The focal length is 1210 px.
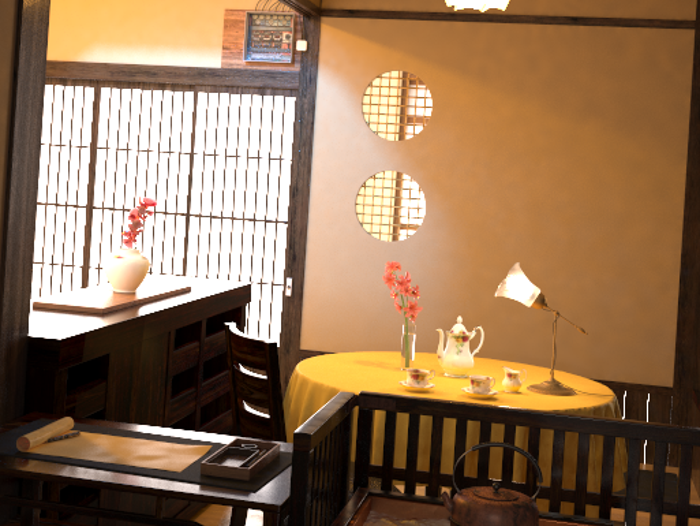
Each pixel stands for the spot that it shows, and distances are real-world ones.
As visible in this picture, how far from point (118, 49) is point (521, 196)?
104 inches

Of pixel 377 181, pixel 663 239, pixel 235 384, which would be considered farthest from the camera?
pixel 377 181

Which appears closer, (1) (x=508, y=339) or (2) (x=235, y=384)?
(2) (x=235, y=384)

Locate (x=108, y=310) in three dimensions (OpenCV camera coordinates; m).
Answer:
(-0.85, 0.17, 4.26)

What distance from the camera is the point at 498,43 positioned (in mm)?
7012

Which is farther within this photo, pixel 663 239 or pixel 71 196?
pixel 71 196

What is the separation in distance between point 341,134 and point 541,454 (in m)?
3.11

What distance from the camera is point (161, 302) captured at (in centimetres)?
467

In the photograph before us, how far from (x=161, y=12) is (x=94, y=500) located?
409cm

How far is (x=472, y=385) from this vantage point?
4.71m

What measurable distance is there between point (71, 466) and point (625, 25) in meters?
4.90

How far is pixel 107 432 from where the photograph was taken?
129 inches

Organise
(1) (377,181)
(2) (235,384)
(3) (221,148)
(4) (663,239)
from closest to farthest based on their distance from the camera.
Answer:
(2) (235,384)
(4) (663,239)
(3) (221,148)
(1) (377,181)

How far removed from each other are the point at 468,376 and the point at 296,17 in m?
2.92

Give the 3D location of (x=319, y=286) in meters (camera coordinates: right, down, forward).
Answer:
(-0.18, 0.14, 7.29)

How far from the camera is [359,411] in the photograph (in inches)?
128

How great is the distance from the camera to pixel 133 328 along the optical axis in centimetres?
417

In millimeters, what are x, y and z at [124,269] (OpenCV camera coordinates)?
(-876, 27, 4685)

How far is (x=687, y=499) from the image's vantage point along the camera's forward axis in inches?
123

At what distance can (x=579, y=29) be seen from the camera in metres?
6.93

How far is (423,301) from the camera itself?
7.19 metres

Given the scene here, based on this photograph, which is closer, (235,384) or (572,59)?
(235,384)

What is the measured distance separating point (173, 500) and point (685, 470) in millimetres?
2358
